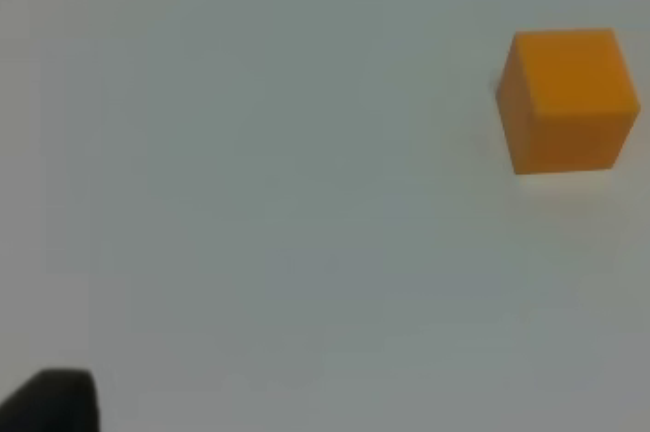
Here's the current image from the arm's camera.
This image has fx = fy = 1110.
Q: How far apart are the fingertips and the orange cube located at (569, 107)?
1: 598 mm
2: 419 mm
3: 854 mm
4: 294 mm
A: 4
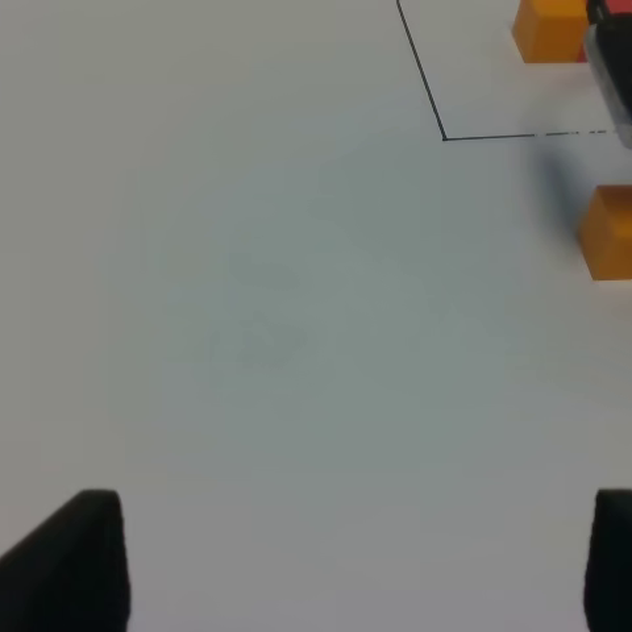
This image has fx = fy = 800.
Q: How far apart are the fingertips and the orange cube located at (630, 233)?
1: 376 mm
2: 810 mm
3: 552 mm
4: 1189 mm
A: 1
